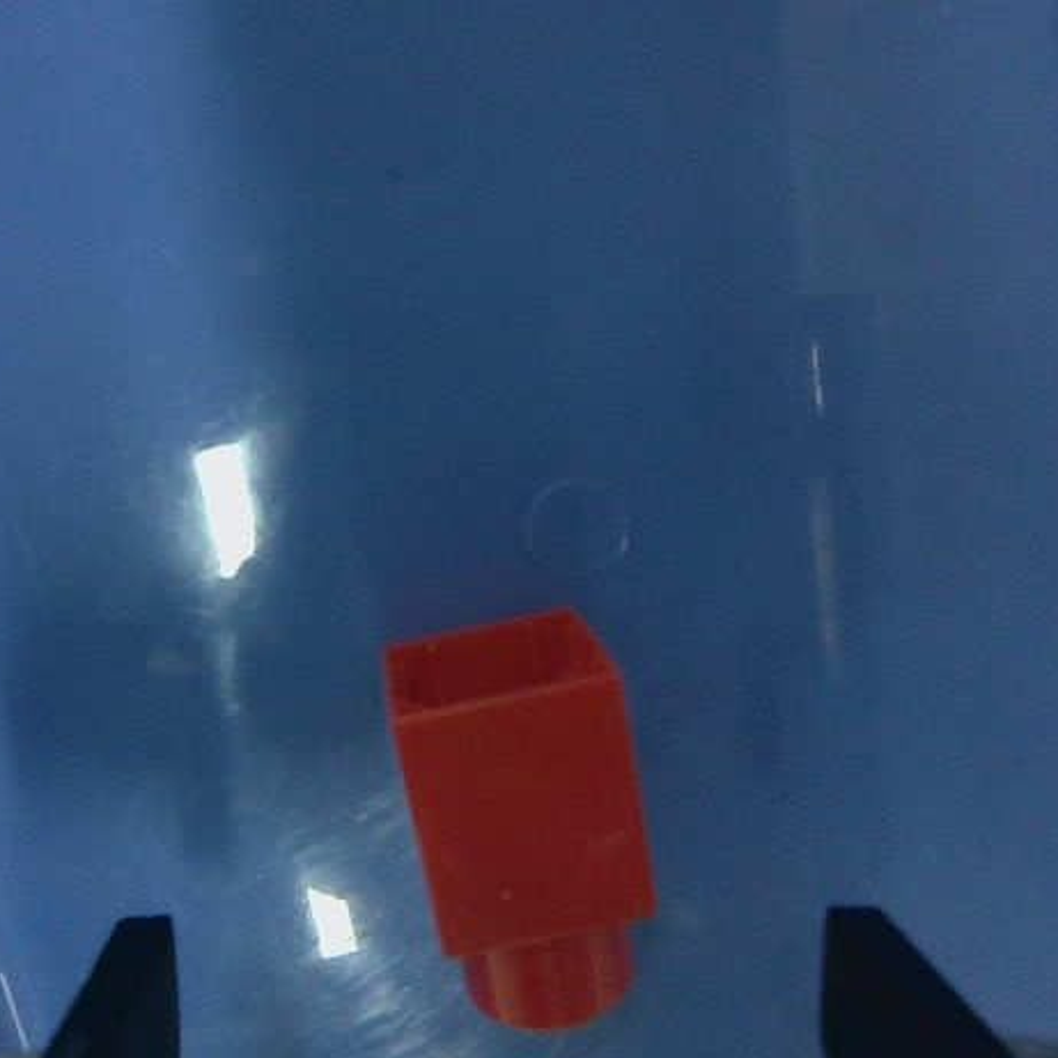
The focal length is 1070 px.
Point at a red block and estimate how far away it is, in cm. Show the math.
Position in the image: (519, 829)
Endpoints: (491, 625), (571, 1026)
Size in pixels = √((571 − 491)² + (1026 − 625)²) = 409 px
Actual size ≈ 6.1 cm
Distance = focal length × actual size ÷ size in pixels = 1070 × 6.1 ÷ 409 = 16.0 cm
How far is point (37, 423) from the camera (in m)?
0.174
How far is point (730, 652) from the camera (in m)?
0.187
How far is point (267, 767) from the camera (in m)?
0.191
